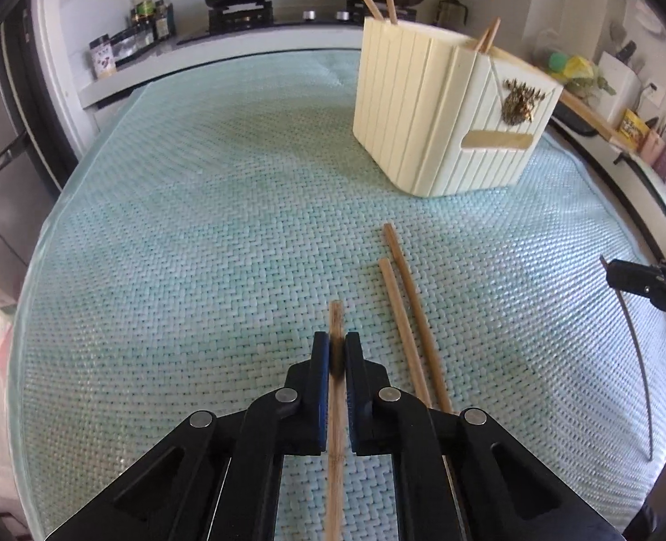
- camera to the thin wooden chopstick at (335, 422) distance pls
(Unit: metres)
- 0.114 meters.
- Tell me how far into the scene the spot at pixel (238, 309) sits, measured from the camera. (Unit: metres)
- 0.153 meters.
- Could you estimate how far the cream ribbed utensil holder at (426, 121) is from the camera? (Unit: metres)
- 0.158 meters.
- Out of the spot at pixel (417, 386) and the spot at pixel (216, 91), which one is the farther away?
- The spot at pixel (216, 91).
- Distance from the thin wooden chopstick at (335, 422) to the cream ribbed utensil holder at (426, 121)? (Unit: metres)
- 0.184 meters.
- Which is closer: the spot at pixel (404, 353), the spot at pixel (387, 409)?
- The spot at pixel (387, 409).
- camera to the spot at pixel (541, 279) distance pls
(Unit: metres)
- 0.176 meters.
